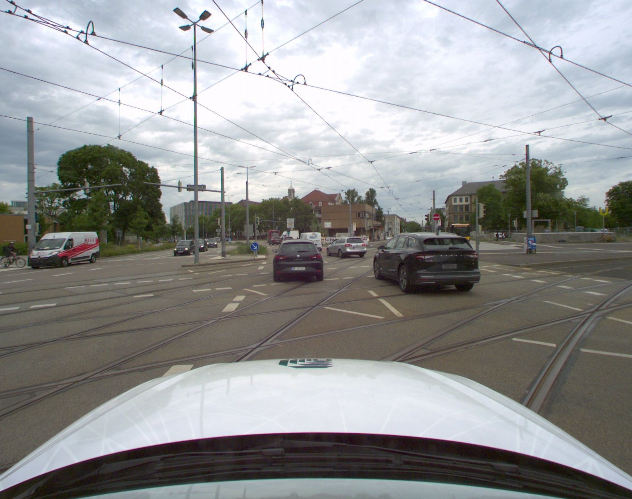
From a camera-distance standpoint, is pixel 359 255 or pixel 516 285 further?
pixel 359 255

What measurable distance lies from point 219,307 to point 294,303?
1.64 meters

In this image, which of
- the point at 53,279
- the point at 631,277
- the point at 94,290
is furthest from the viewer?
the point at 53,279

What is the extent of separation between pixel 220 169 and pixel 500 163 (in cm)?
2145

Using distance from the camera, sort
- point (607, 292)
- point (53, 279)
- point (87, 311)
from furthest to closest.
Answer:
1. point (53, 279)
2. point (607, 292)
3. point (87, 311)

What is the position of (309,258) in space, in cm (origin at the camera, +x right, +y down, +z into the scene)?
(-25, 28, 1042)

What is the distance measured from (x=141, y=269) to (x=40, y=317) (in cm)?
1173

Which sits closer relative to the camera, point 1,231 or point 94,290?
point 94,290

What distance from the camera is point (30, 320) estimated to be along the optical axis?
6115 mm

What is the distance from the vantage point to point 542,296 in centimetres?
799

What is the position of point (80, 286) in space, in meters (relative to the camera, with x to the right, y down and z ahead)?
(-7.96, 1.21, 10.57)

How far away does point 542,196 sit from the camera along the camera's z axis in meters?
82.2

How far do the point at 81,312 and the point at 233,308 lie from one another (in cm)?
324

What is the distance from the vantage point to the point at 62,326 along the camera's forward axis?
5.61 m

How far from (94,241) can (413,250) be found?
2608 centimetres

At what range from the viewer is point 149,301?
7871 mm

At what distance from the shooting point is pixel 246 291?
9.07m

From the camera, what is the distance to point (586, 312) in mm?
6355

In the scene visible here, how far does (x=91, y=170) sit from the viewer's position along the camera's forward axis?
56.5m

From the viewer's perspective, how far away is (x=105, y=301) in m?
7.82

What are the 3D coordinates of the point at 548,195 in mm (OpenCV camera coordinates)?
(56638, -13206, 81730)

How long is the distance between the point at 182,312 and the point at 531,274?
11869 millimetres

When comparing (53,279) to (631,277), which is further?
(53,279)
